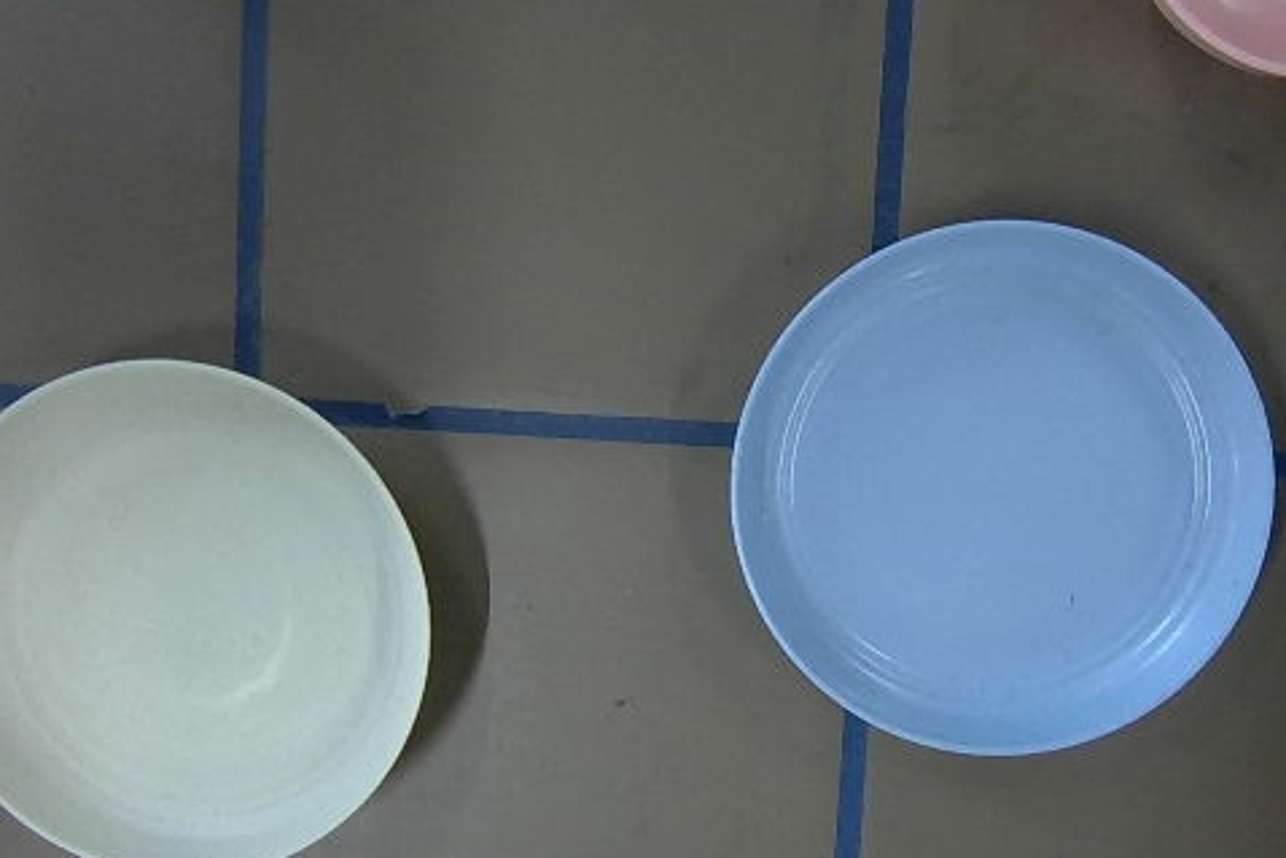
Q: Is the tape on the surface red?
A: No, the tape is blue.
Q: Before I do anything, I need to know how wide the blue plate at (1002, 488) is. Use inches. A rough figure will do. Return JSON.
A: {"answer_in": 8}
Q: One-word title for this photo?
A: Dishes
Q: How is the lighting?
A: The lighting is somewhat dim, with soft shadows around the dishes.
